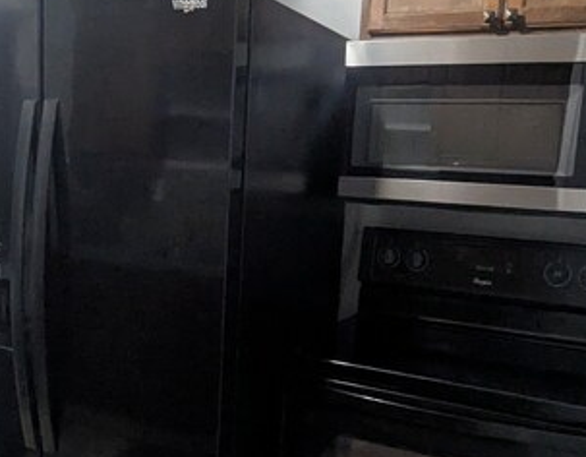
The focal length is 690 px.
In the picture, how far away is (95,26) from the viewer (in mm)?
1535

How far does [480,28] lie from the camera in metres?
1.86

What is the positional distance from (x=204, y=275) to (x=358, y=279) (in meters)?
0.83

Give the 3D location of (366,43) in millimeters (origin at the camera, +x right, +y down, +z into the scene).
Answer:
(183, -479, 1877)

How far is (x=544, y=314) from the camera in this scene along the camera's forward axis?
1980mm

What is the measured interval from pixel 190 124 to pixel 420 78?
671 millimetres

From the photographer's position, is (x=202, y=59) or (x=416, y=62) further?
(x=416, y=62)

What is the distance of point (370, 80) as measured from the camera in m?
1.90

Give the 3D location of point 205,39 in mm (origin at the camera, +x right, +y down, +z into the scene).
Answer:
(-184, -387, 1440)

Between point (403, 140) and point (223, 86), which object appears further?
point (403, 140)

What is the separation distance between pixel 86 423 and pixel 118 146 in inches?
26.7

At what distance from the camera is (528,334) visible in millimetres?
1983

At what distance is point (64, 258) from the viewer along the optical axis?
5.26ft

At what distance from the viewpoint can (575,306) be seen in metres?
1.94

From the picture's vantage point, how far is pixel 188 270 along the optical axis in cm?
150

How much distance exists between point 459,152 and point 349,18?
2.22 ft

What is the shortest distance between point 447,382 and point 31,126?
112 centimetres

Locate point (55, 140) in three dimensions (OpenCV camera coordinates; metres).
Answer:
(-0.56, -0.21, 1.58)

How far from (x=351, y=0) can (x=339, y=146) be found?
55 centimetres

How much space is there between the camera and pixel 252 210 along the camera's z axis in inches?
60.9
